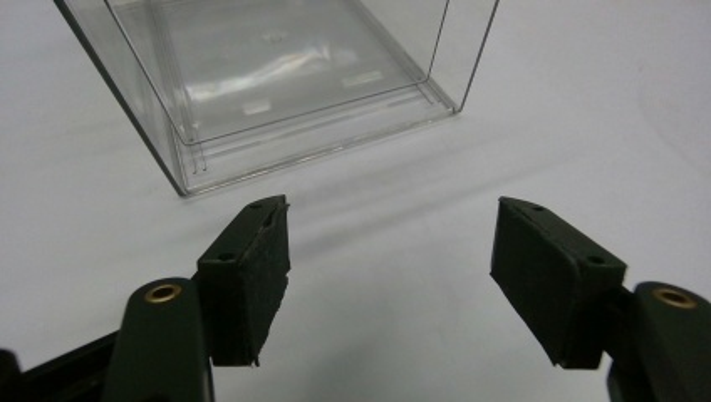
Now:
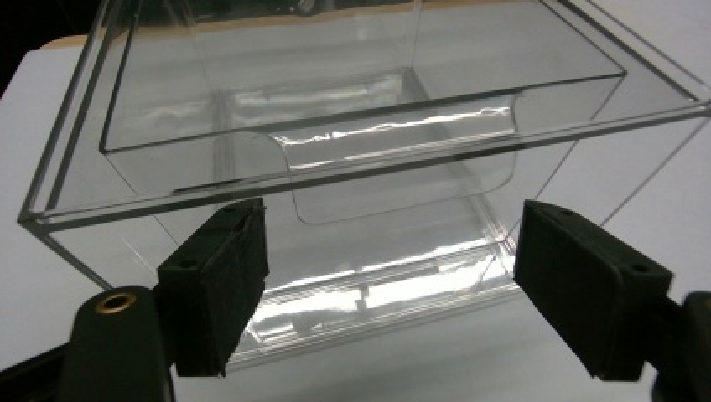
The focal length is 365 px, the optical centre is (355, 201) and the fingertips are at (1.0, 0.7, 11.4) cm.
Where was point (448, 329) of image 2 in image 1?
[387, 148]
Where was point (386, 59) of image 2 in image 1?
out of view
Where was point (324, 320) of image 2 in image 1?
[276, 153]
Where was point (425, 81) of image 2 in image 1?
out of view
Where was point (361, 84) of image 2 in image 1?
out of view
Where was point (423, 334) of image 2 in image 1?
[366, 155]
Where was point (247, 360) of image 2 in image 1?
[210, 190]
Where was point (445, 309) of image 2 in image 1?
[382, 135]
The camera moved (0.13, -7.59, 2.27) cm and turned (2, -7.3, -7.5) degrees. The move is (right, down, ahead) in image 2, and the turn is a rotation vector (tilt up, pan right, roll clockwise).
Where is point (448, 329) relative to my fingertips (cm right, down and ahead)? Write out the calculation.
Same point in image 1: (387, 148)
Lens distortion: small
Corrected for the turn = (387, 148) rotated by (-2, 7.3, 7.5) degrees = (440, 168)
Shift in y = 168 - 329 = -161 px
Pixels from centre = 168 - 201 = -33 px
Depth = (focal length * move down - pixels from centre * move ahead) / shift = (365 * (-7.59) - (-33) * 2.27) / (-161) = (-2770.35 - (-74.91)) / (-161) = -2695.44 / (-161) = 16.7 cm
Right of the camera = (x - centre x) * depth / focal length = (448 - 355) * 16.7 / 365 = 4.3 cm
Down from the camera = (y - centre y) * depth / focal length = (329 - 201) * 16.7 / 365 = 5.9 cm
From the fingertips = (right, down, depth) - fingertips = (4.3, 5.9, 16.7) - (1.0, 0.7, 11.4) = (3.3, 5.2, 5.3) cm
Is that point where the fingertips would close? no
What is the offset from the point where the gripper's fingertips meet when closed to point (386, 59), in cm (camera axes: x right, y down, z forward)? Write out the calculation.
Same point in image 1: out of view, so can't triangulate
Depth by eye: about 27.9 cm
Right of the camera = (x - centre x) * depth / focal length = (386 - 355) * 27.9 / 365 = 2.4 cm
Down from the camera = (y - centre y) * depth / focal length = (59 - 201) * 27.9 / 365 = -10.9 cm
From the fingertips = (right, down, depth) - fingertips = (2.4, -10.9, 27.9) - (1.0, 0.7, 11.4) = (1.4, -11.6, 16.5) cm
Is that point where the fingertips would close? no
